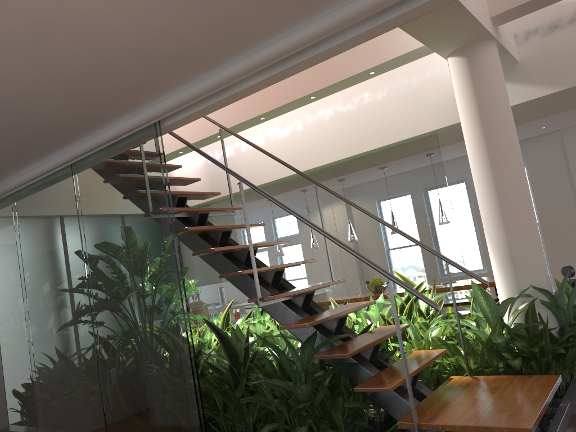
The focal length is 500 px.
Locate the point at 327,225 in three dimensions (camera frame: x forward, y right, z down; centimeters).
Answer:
(513, 41, 10)

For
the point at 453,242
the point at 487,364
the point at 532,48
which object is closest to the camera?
the point at 487,364

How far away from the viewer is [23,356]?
4.00 metres

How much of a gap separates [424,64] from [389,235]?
157 cm

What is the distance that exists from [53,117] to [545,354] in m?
3.05

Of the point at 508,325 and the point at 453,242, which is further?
the point at 453,242

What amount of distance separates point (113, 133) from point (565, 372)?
10.1ft

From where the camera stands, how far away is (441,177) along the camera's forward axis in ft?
14.5

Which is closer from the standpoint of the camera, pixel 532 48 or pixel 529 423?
pixel 529 423

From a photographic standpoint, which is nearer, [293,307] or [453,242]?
[293,307]

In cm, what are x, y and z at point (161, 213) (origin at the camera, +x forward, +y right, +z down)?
(290, -73, -1)

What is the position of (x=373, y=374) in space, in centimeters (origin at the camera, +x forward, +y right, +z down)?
(267, 46, 85)

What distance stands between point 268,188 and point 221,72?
316 cm

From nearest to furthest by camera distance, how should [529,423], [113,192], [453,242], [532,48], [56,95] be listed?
[529,423], [56,95], [113,192], [532,48], [453,242]

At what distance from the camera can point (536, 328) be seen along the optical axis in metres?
2.95

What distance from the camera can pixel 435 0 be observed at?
2.00 m

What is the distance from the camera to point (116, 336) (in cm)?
318

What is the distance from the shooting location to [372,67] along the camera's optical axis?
12.5ft

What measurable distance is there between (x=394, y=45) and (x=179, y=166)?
1994 mm

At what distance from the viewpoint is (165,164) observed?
2.93 m

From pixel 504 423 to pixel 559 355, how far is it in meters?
1.19

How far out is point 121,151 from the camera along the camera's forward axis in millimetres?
3116

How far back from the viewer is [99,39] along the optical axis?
78.5 inches
